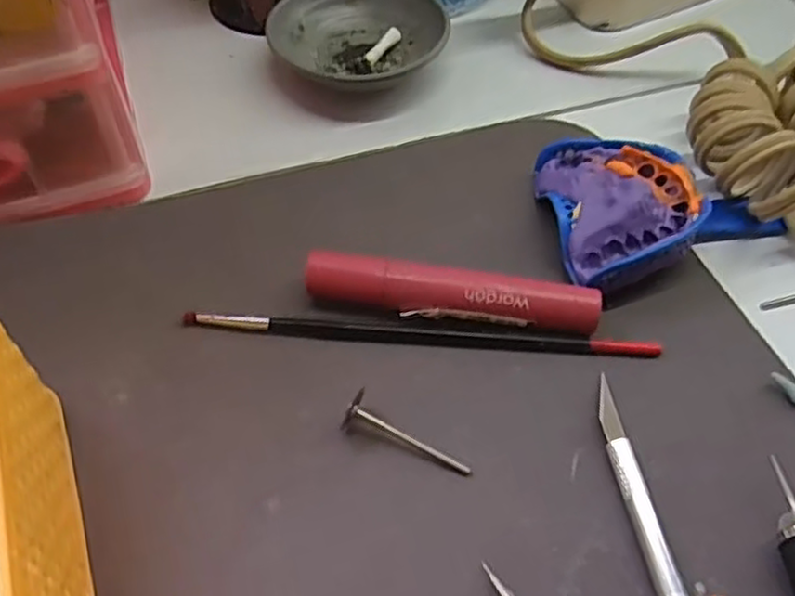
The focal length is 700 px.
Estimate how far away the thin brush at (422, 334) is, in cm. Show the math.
Edges: (181, 319), (660, 355)
Actual size across the line of sight: about 17.5 cm
Size in the image = sqrt((660 - 181)^2 + (355 - 319)^2) = 480 px
Depth = focal length * actual size / size in the image = 700 * 17.5 / 480 = 25.5 cm
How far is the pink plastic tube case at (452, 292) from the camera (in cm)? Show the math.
Edges: (305, 273), (601, 311)
Actual size across the line of sight: about 10.9 cm
Size in the image = sqrt((601 - 305)^2 + (311 - 273)^2) = 298 px
Depth = focal length * actual size / size in the image = 700 * 10.9 / 298 = 25.6 cm
